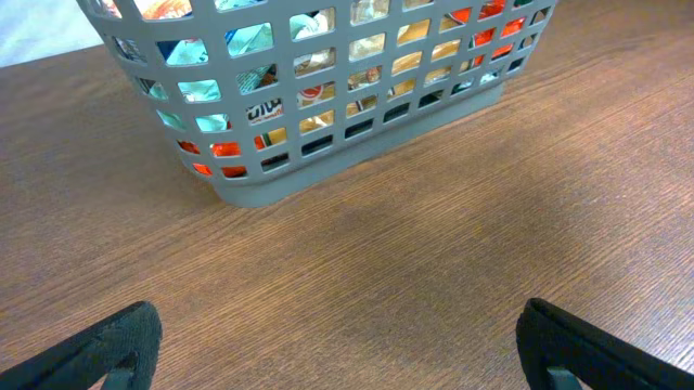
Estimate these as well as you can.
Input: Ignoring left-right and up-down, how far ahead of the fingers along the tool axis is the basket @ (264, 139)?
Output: 15.4 centimetres
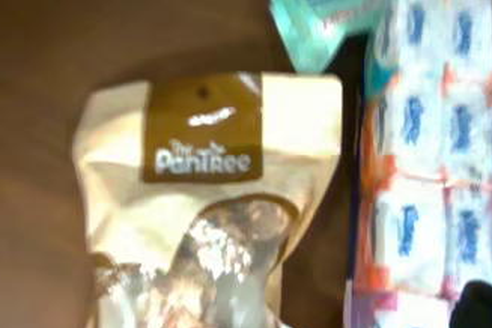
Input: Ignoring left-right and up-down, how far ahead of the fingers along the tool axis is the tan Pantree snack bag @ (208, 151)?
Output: 17.4 centimetres
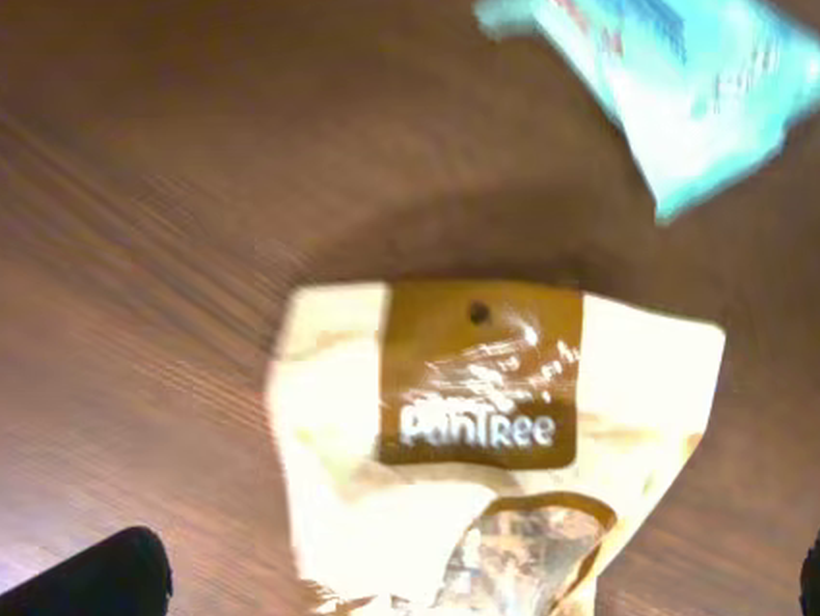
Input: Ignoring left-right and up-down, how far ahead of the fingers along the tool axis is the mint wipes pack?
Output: 18.1 centimetres
